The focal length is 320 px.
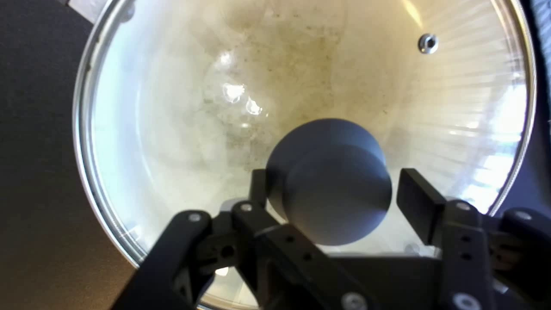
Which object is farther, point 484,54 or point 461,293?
point 484,54

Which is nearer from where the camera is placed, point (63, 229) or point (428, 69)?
point (428, 69)

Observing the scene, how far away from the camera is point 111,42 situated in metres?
0.178

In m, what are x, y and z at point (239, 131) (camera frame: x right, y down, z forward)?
(-0.029, -0.019, 0.241)

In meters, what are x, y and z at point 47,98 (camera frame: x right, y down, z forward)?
(-0.166, -0.042, 0.229)

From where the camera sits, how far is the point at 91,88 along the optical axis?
17.7 centimetres

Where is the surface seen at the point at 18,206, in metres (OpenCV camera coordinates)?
(-0.211, 0.042, 0.258)

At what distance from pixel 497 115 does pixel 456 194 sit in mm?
61

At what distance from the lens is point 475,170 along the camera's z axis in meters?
0.225

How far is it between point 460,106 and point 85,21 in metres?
0.267

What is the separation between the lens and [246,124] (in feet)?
0.786

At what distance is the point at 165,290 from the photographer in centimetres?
8.1

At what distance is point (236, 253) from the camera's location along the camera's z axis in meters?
0.118

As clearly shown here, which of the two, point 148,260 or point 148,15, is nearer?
point 148,260

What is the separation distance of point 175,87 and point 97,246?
0.169m

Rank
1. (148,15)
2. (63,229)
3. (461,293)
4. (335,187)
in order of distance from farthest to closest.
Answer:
(63,229) > (148,15) > (335,187) > (461,293)

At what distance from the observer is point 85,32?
216mm

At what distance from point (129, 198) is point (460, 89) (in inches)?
9.48

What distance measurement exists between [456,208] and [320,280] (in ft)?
0.243

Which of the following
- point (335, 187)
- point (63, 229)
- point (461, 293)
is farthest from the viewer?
point (63, 229)

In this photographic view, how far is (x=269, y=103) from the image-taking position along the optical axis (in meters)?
0.236

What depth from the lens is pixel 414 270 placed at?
0.300 ft

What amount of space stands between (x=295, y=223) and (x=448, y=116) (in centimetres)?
15.5
